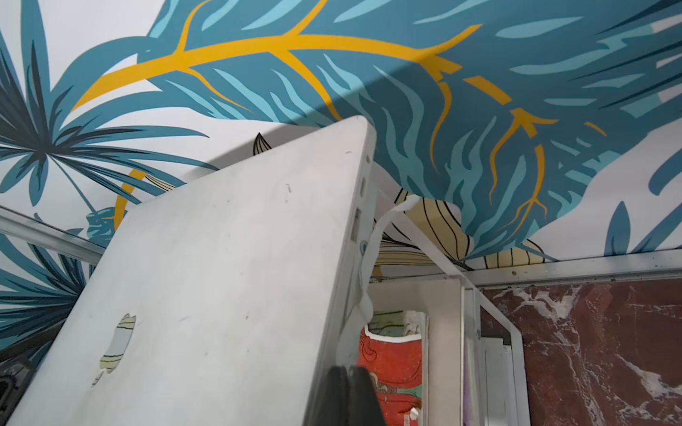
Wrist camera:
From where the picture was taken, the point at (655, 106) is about 22.8 centimetres away.
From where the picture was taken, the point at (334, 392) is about 8.3 centimetres away.
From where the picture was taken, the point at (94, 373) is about 19.4 centimetres away.
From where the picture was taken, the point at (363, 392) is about 8.2 centimetres away.
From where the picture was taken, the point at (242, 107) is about 29.6 centimetres away.
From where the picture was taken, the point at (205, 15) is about 22.9 centimetres away.
